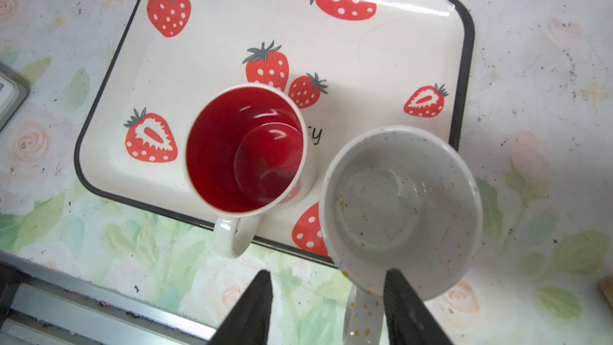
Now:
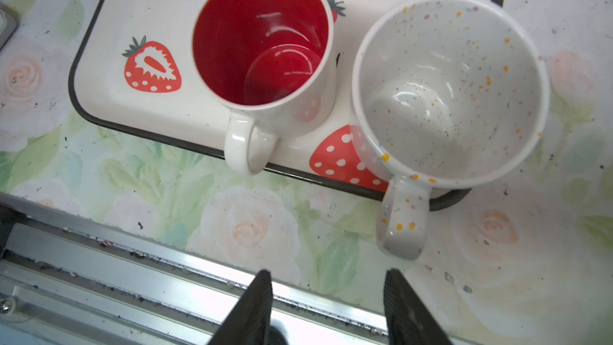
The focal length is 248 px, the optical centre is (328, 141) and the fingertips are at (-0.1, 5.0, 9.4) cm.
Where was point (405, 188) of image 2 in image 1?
[365, 292]
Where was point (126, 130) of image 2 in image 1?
[127, 201]
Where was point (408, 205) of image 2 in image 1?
[366, 311]
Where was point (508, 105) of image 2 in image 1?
[455, 215]
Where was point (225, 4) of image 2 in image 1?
[217, 114]
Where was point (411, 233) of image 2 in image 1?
[366, 339]
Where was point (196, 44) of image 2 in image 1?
[190, 150]
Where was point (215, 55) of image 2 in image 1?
[205, 158]
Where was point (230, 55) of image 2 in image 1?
[219, 154]
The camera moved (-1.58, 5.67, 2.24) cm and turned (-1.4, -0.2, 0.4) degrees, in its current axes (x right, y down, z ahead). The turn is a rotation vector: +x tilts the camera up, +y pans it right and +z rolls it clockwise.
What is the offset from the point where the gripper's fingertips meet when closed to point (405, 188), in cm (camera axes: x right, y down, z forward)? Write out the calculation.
In image 1: (365, 292)
Lens distortion: small, but non-square pixels can throw off triangulation
Estimated depth ~ 12.2 cm
Right of the camera = (x - centre x) * depth / focal length = (405 - 328) * 12.2 / 248 = 3.8 cm
Down from the camera = (y - centre y) * depth / focal length = (188 - 141) * 12.2 / 248 = 2.3 cm
Offset = (right, down, depth) - fingertips = (3.8, 2.3, 12.2) - (-0.1, 5.0, 9.4) = (3.9, -2.7, 2.8) cm
If I closed now, would that point be between the fingertips? no
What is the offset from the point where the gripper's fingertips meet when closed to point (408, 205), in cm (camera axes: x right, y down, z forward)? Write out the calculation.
In image 1: (366, 311)
Lens distortion: small, but non-square pixels can throw off triangulation
Estimated depth ~ 11.7 cm
Right of the camera ~ 3.8 cm
Down from the camera ~ 2.8 cm
Offset = (right, down, depth) - fingertips = (3.8, 2.8, 11.7) - (-0.1, 5.0, 9.4) = (3.9, -2.2, 2.3) cm
If I closed now, would that point be between the fingertips? no
